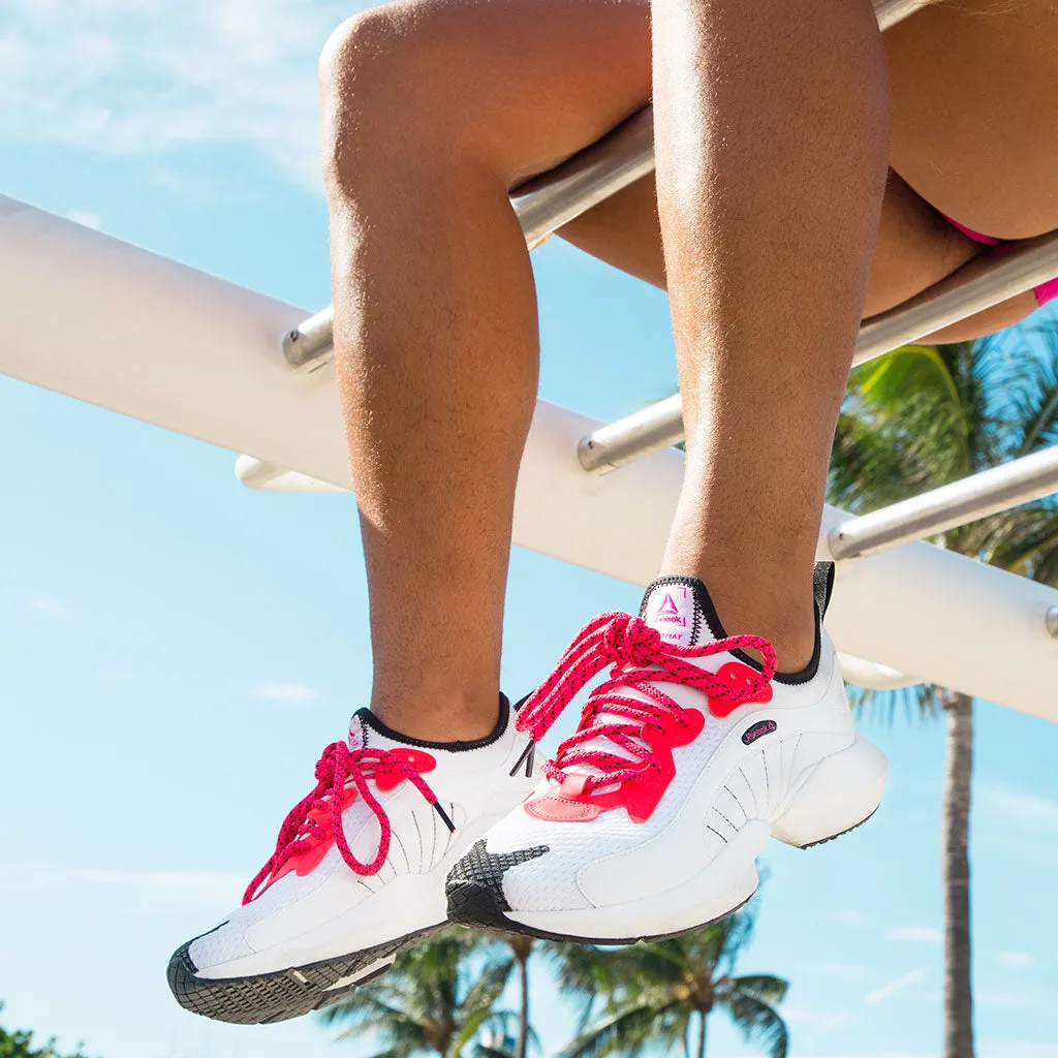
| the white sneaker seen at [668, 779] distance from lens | 1.3 metres. |
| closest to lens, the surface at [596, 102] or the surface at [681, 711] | The surface at [681, 711]. |
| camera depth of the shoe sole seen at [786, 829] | 1.4 metres. |
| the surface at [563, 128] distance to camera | 1.7 metres. |
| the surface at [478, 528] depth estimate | 1.5 metres. |
